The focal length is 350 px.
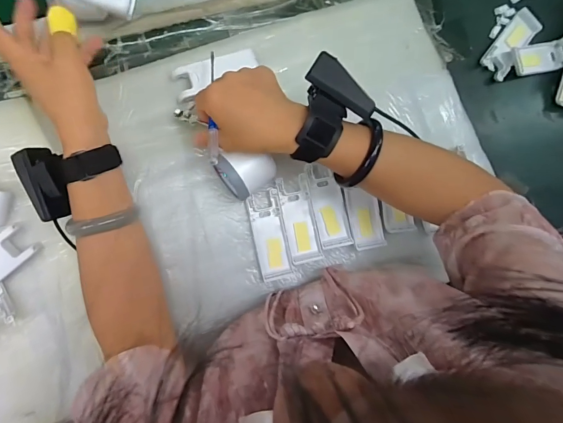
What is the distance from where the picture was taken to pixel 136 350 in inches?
10.75

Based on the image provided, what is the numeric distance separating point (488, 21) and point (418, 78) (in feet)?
0.487

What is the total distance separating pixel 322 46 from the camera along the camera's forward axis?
44.2cm

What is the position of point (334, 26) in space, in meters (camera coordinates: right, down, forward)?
(0.065, -0.232, 0.443)

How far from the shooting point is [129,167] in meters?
0.392

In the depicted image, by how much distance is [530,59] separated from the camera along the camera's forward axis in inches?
20.69

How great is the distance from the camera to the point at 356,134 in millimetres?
330

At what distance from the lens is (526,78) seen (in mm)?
522

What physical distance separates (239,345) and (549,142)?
19.85 inches

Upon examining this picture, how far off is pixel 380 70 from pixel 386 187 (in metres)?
0.183

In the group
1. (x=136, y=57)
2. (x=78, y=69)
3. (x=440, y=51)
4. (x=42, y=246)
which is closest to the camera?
(x=78, y=69)

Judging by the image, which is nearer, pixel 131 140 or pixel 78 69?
pixel 78 69

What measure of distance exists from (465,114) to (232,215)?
0.334 meters

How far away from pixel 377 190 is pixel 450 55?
0.815ft

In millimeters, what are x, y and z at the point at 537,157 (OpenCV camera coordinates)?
(351, -74, 518)

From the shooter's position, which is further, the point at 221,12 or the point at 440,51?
the point at 440,51

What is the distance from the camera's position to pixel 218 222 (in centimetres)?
41.4

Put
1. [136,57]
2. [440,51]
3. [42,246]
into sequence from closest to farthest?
[42,246] → [136,57] → [440,51]

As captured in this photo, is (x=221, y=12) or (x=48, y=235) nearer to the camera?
(x=48, y=235)

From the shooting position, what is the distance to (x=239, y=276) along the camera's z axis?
40.9 cm

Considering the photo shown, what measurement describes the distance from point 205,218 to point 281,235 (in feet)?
0.310

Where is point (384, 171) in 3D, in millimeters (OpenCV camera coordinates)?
(103, -40, 367)

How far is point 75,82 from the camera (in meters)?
0.291
